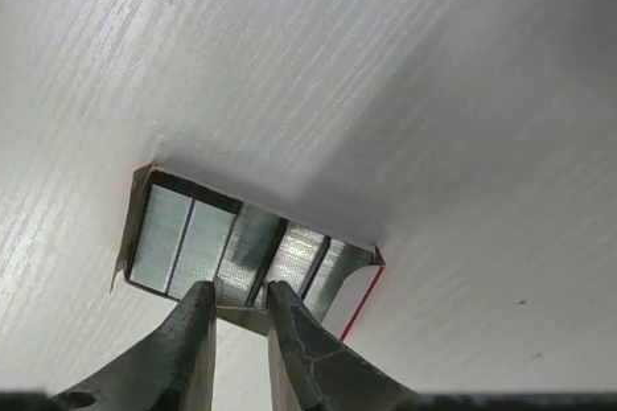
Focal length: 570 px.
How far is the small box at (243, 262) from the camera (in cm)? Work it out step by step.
True span ~ 7.4 cm
Endpoints: (125, 219), (362, 306)
Span in pixels = sqrt((362 - 125)**2 + (306 - 219)**2) = 252 px
Distance from the camera = focal length * true span / span in pixels = 570 * 7.4 / 252 = 16.7 cm
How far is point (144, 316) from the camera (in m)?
0.20
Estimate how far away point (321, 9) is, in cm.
13.3
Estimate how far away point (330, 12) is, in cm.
13.2
